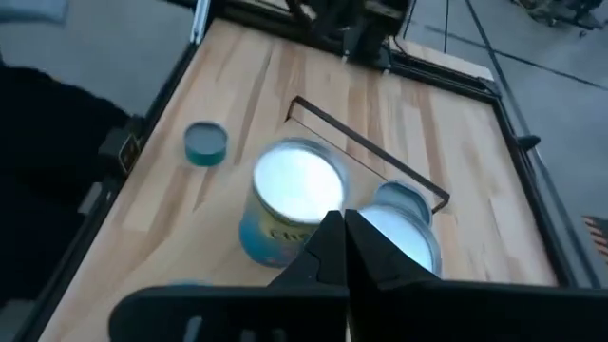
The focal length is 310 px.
> would 7.4 in of forward travel leave the gripper short of the can at pixel 298,190
Nope
> What lateral offset do the fingertips have to make up to be aligned with the can at pixel 298,190?
0.7 in to the left
